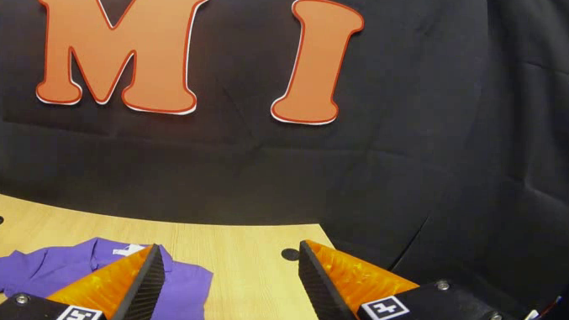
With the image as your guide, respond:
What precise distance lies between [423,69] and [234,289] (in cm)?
72.8

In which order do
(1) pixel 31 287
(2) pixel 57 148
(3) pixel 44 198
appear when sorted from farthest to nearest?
(3) pixel 44 198
(2) pixel 57 148
(1) pixel 31 287

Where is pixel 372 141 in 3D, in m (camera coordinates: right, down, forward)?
(0.228, -0.048, 0.661)

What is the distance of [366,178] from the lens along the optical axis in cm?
72.8

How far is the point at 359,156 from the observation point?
0.677 metres

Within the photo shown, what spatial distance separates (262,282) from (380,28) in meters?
0.681

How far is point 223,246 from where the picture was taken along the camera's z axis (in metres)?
0.641

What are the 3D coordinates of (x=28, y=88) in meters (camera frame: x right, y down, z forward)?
(-0.517, -0.160, 0.344)

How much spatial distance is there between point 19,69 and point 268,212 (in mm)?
732

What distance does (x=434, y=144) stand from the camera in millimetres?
722

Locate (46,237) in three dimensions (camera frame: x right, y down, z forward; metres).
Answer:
(-0.567, 0.246, 0.446)

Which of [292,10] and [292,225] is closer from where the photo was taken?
[292,10]

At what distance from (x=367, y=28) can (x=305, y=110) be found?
24.7cm

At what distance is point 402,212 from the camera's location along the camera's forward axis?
2.746 ft

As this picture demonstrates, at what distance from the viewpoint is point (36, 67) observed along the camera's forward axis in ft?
1.076

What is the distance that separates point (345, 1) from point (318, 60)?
157 millimetres

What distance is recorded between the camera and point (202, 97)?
18.95 inches

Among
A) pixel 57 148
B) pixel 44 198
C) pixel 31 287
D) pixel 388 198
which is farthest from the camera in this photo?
pixel 388 198

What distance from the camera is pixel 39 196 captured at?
50.0 centimetres

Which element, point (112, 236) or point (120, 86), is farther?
point (112, 236)

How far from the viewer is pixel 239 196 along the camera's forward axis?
25.94 inches

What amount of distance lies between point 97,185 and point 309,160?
523 mm

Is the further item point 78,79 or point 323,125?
point 323,125
